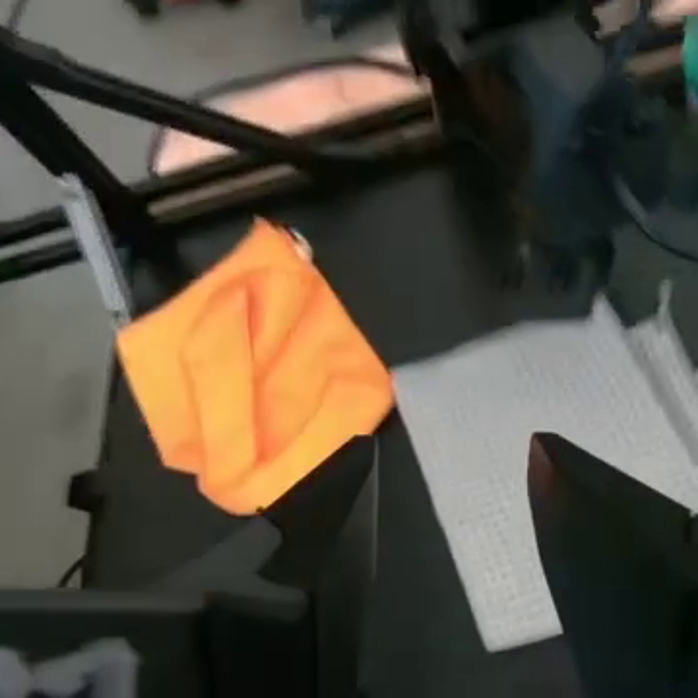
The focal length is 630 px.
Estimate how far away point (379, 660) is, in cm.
40.5
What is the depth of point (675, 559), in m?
0.062
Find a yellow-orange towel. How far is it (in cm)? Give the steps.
Location: (260, 384)
Opposite edges: (153, 441), (341, 307)
Apparent span = sqrt((341 - 153)**2 + (441 - 307)**2) = 231 px
True span ~ 18.9 cm
Distance from the camera = focal length * true span / apparent span = 630 * 18.9 / 231 = 51.5 cm
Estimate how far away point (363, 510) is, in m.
0.084
